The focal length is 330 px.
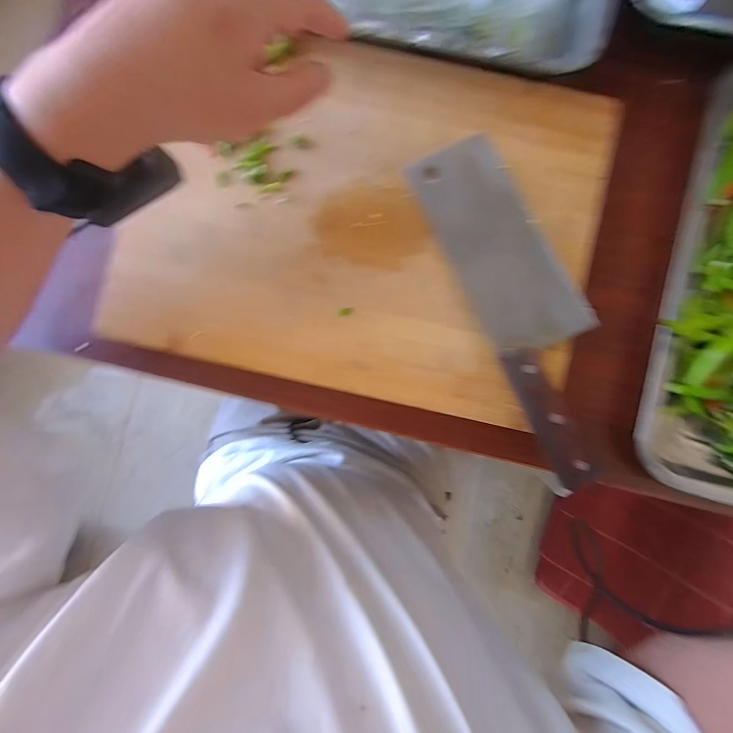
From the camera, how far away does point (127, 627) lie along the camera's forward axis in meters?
0.167

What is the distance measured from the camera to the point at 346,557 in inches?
10.45

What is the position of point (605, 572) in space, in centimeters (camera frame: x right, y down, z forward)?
(67.8, 58.4, 94.3)

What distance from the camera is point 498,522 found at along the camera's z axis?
3.464ft

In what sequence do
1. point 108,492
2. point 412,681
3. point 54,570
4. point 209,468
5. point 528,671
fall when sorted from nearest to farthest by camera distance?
point 412,681 < point 54,570 < point 528,671 < point 209,468 < point 108,492

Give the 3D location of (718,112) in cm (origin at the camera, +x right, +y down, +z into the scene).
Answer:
(30.4, -21.9, 28.6)

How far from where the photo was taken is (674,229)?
0.289 meters

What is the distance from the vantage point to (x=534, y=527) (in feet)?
3.446

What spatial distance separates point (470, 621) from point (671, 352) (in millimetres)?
276

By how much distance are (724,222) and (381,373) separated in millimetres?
324

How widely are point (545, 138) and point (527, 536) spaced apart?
1.121 m

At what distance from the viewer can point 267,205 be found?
288 millimetres

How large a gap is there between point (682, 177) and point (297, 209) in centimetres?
34.1

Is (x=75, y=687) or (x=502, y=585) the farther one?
(x=502, y=585)

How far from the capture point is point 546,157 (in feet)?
0.927

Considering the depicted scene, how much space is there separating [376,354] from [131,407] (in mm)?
1152

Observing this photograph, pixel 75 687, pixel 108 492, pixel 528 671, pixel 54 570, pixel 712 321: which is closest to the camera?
pixel 75 687

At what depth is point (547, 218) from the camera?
0.914 ft

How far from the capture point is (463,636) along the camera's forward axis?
0.243 meters

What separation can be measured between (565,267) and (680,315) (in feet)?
0.355

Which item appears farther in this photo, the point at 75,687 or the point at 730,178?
the point at 730,178

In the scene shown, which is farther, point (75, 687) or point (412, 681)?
point (412, 681)

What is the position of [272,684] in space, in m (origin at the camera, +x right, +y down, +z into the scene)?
(-0.047, 0.159, 0.167)
